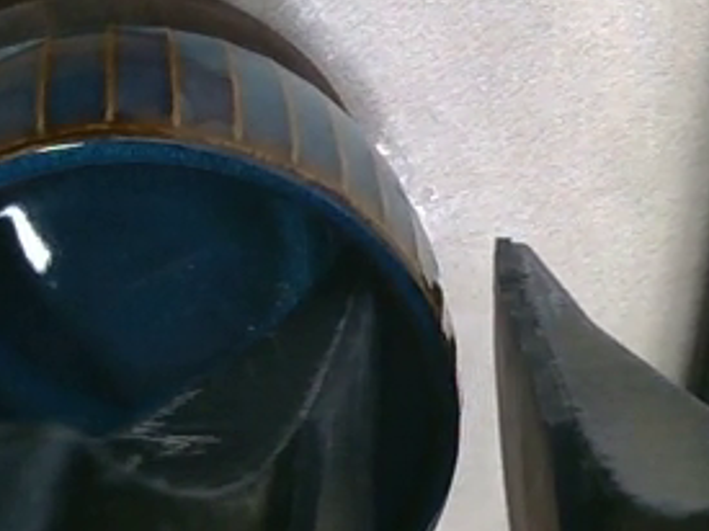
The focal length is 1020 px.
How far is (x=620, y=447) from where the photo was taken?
75mm

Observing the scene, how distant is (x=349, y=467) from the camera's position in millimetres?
96

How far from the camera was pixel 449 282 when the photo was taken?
0.649 ft

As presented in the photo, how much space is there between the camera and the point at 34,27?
5.95 inches

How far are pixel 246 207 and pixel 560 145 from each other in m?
0.066

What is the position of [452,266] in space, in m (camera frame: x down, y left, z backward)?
(0.000, -0.019, -0.197)

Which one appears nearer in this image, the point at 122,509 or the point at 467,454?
the point at 122,509

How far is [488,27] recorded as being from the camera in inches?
7.08

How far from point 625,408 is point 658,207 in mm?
127

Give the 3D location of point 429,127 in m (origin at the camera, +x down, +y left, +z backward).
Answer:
(-0.025, -0.014, -0.185)

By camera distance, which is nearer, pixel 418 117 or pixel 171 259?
pixel 171 259

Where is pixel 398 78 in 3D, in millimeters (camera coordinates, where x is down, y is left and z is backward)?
(-34, -8, -180)

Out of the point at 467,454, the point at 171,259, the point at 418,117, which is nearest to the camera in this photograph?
the point at 171,259

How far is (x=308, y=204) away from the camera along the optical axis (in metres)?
0.113

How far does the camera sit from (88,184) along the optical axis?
0.160 meters

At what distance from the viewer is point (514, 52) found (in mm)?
183

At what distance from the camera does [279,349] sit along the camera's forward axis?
103 millimetres

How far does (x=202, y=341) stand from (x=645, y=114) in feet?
0.311

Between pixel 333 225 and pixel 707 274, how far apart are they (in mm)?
122

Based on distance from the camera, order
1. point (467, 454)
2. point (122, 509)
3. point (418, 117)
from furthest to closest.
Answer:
point (467, 454), point (418, 117), point (122, 509)

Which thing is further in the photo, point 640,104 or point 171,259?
point 640,104

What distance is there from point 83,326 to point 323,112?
60mm
